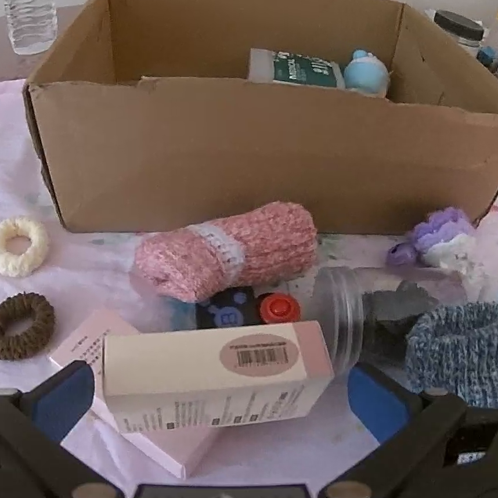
With image rows numbered from the top starting at zero, is the row number of the white packet at column 297, row 65 larger than that of the rolled pink sock at column 226, row 248? no
To push the blue toy at column 365, row 71 off the farther of the photo's left and right edges, which side of it do I poke, left or right? right
Someone told to hand over the right one of the rolled pink sock at column 226, row 248 and the blue toy at column 365, row 71, as seen in this photo, gives the rolled pink sock at column 226, row 248. Was that wrong? yes
If paint floods the photo upward from the bottom, does the rolled pink sock at column 226, row 248 stay clear of it longer than the blue toy at column 365, row 71? no
